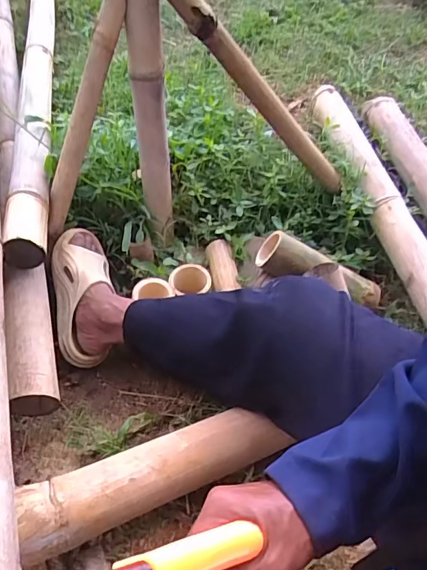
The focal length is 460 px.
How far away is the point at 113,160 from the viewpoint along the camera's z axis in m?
0.952

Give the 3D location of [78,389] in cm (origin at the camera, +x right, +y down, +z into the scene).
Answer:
(-24.1, 18.7, 80.5)

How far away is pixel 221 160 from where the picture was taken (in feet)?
3.423

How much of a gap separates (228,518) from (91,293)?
553 millimetres

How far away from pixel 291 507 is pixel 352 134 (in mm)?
896

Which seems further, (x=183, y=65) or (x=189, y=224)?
(x=183, y=65)

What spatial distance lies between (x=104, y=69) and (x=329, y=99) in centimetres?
61.7

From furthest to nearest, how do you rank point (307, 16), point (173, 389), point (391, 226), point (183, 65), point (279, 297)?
point (307, 16) > point (183, 65) > point (391, 226) > point (173, 389) > point (279, 297)

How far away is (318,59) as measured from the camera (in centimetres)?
136.9

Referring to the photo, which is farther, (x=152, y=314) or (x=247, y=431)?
(x=152, y=314)

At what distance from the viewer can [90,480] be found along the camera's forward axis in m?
0.578

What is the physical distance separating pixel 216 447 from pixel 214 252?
0.422 metres

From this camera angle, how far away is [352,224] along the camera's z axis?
3.131 feet

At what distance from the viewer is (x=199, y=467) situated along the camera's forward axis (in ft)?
2.063

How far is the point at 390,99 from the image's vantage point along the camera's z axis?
122.3cm

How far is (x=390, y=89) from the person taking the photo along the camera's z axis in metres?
1.282

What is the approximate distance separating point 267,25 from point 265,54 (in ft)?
0.434

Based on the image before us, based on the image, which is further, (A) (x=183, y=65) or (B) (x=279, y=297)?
(A) (x=183, y=65)

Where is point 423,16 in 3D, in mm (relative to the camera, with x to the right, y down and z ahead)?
(631, -804, 1485)

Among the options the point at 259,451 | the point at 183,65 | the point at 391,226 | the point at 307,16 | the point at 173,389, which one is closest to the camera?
the point at 259,451

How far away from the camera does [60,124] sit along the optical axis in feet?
2.978

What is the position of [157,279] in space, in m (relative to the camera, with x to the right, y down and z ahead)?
(-0.102, -0.008, 0.843)

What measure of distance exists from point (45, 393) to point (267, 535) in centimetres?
39.7
